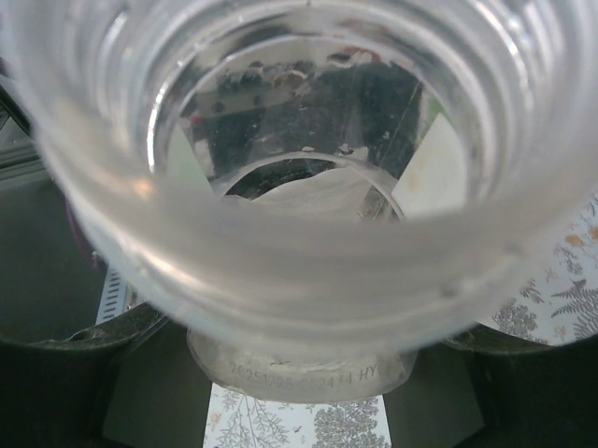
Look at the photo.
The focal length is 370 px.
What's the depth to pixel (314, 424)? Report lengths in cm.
around 39.6 cm
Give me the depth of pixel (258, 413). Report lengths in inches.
around 16.3 in
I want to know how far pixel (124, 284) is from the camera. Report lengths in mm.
around 569 mm
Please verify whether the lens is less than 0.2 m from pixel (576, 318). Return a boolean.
false
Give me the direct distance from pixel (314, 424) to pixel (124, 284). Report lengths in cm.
around 35.8 cm
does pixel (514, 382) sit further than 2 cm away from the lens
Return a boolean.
true
